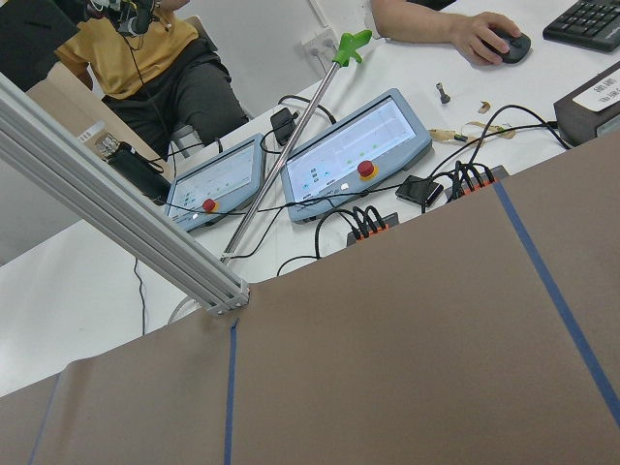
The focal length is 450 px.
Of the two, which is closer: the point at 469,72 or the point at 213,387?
the point at 213,387

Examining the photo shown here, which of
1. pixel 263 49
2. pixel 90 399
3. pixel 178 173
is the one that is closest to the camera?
pixel 90 399

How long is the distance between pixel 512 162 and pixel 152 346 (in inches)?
25.02

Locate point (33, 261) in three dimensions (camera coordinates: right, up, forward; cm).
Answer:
(-90.8, -9.8, 146.1)

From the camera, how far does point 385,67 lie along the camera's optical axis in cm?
104.8

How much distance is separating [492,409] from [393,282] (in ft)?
0.598

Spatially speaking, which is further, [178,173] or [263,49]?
[263,49]

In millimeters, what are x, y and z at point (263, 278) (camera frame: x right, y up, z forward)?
(-88, -88, 834)

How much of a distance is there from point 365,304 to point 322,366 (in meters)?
0.091

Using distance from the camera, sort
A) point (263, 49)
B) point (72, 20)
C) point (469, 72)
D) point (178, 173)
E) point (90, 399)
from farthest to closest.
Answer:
point (263, 49) → point (178, 173) → point (72, 20) → point (469, 72) → point (90, 399)

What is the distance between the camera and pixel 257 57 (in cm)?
234.9

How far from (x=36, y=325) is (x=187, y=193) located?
548 mm

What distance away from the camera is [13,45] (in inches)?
38.43

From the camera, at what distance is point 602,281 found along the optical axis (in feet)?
1.391

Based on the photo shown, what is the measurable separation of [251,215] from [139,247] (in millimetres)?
374

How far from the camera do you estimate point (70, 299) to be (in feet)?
3.866

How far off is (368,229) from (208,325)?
28.8 cm

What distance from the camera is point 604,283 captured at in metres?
0.422

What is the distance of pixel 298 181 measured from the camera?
910 mm

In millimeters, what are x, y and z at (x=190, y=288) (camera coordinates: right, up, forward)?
(-166, -79, 618)

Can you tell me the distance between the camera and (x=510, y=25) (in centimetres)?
81.0

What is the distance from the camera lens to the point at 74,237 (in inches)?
55.21

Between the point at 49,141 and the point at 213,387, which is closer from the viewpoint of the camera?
the point at 49,141
